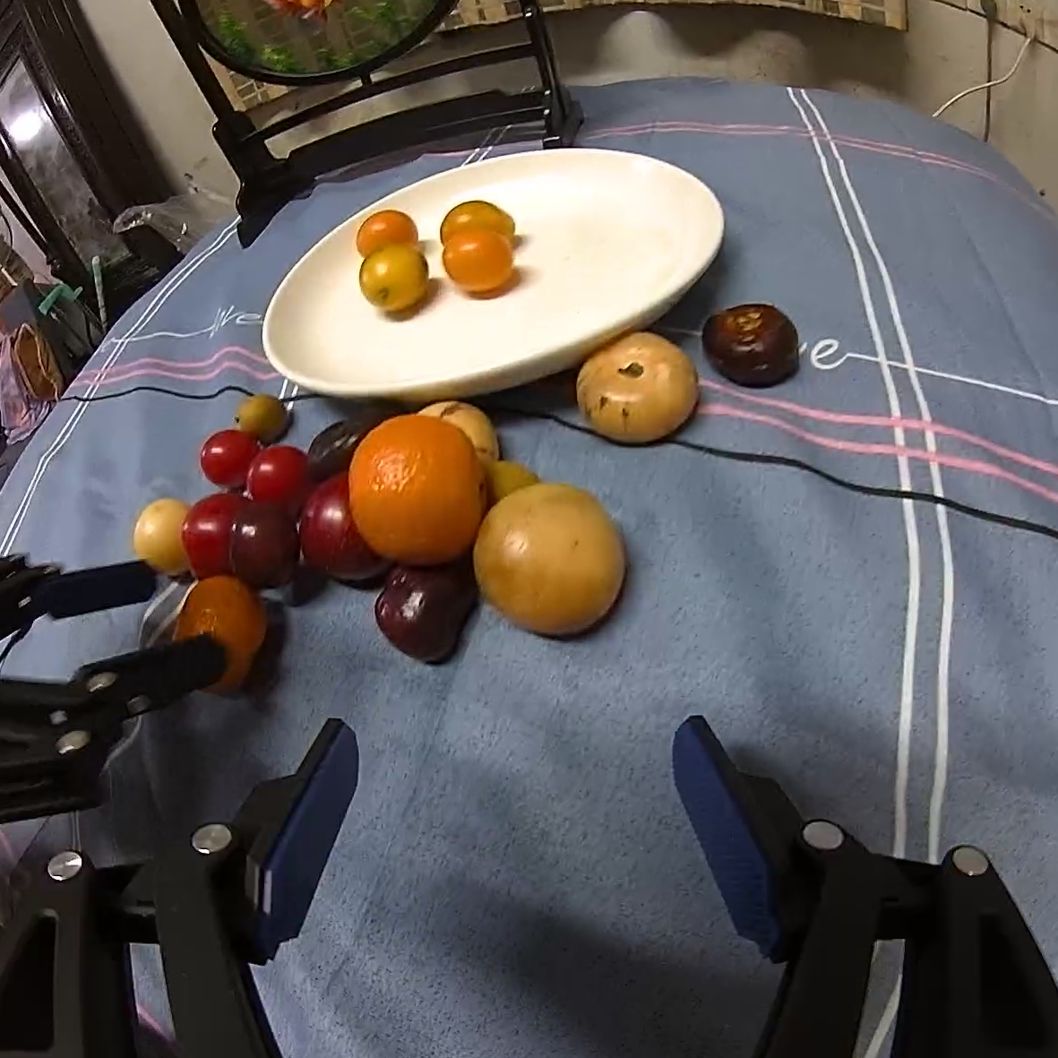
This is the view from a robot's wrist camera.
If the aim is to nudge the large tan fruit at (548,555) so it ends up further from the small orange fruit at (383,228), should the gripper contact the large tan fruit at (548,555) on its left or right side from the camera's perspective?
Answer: left
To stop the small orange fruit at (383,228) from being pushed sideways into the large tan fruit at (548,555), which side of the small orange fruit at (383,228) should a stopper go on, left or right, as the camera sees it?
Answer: right
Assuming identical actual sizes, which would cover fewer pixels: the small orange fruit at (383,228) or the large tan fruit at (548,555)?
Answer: the small orange fruit
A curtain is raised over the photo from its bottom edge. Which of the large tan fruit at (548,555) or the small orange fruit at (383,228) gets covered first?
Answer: the large tan fruit
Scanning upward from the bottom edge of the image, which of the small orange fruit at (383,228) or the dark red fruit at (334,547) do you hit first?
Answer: the dark red fruit
